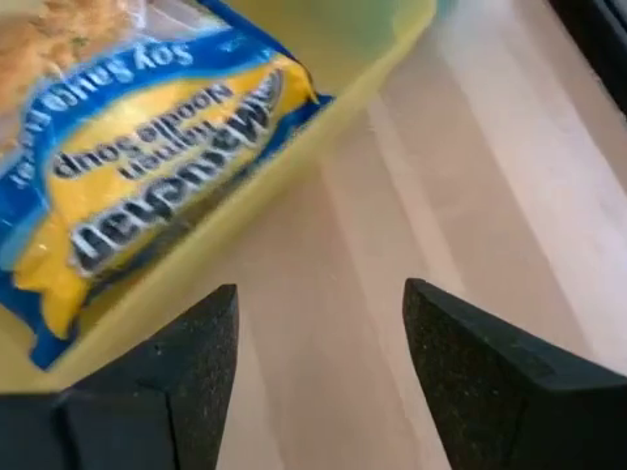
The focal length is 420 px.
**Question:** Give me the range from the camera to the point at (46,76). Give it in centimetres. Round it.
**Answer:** 14 cm

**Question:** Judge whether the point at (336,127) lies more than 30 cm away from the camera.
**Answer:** no

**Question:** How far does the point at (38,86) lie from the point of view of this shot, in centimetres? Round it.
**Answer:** 13 cm

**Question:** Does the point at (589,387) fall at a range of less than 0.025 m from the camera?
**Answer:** no

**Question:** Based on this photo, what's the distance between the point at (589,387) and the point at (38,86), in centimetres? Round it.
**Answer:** 16 cm

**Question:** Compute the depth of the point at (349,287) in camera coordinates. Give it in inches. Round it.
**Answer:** 7 in

